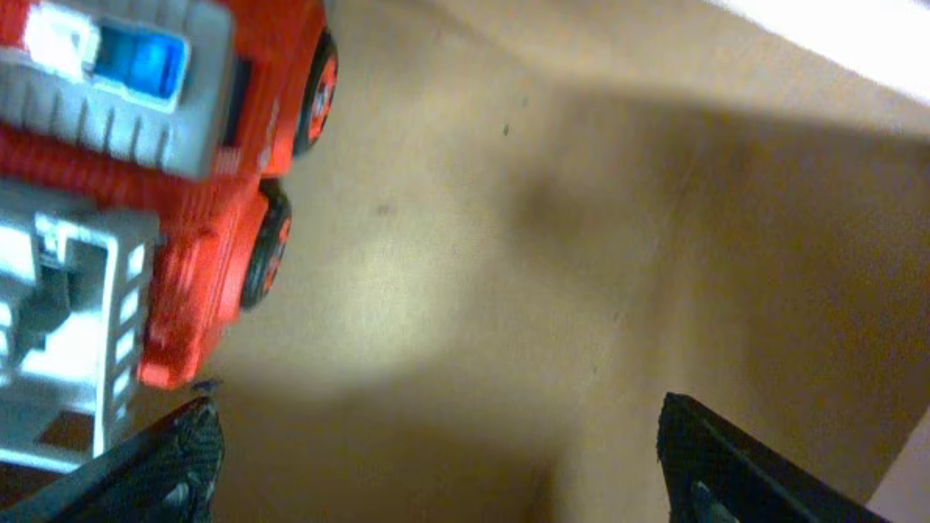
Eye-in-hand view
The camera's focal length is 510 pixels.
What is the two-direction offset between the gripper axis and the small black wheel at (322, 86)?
left 2.6 cm, up 5.4 cm
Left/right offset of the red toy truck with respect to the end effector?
left 4.3 cm
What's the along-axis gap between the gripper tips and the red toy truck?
0.8 cm
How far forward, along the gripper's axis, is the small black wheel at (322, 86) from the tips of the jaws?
5.7 cm
